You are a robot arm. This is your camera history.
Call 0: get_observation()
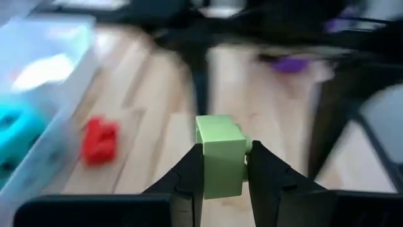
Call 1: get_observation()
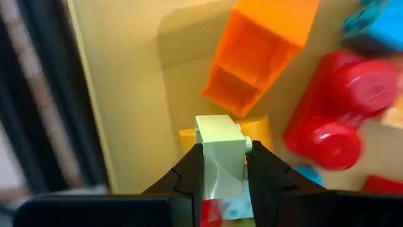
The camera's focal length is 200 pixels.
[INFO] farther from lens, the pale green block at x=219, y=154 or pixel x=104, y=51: pixel x=104, y=51
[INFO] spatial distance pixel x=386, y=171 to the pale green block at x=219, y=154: 127 millimeters
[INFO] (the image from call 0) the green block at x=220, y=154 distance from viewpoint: 89 millimeters
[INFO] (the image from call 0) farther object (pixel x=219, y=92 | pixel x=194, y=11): pixel x=219, y=92
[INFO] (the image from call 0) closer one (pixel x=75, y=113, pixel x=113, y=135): pixel x=113, y=135
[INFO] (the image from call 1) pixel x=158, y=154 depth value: 161 millimeters
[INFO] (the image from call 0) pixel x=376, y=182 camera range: 275 millimeters
